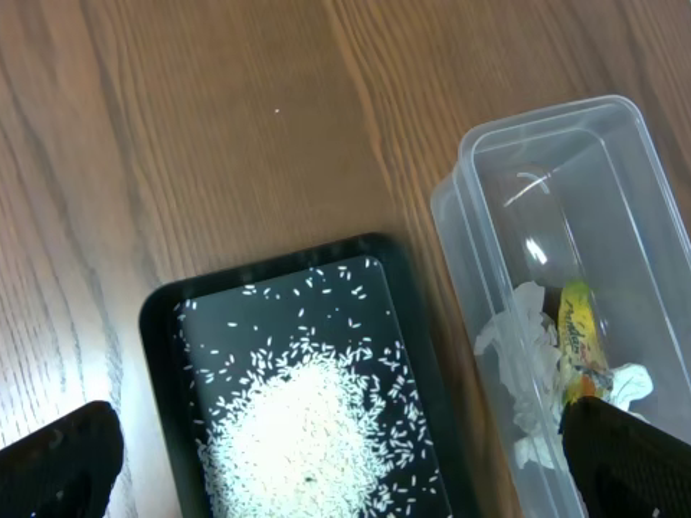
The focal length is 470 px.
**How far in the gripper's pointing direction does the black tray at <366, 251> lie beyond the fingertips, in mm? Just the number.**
261

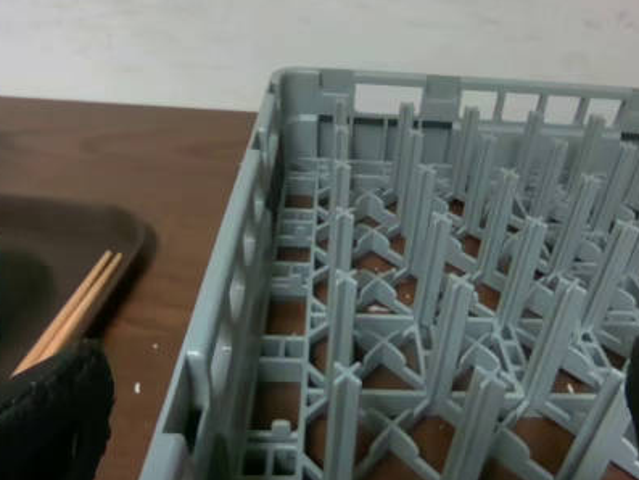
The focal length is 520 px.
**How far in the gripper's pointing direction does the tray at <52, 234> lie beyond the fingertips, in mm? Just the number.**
263

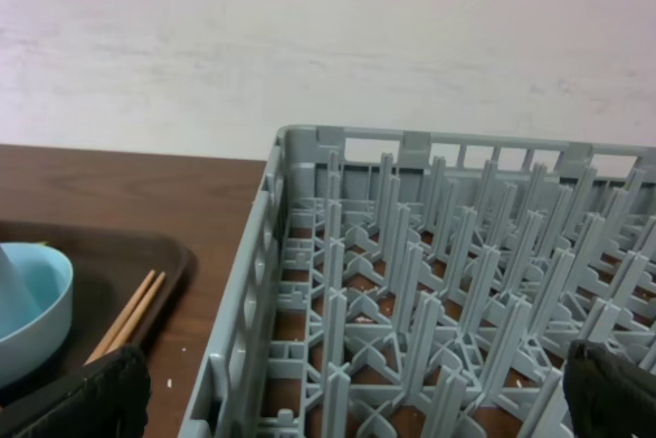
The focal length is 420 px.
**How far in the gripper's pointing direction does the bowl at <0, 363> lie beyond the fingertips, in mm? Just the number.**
125

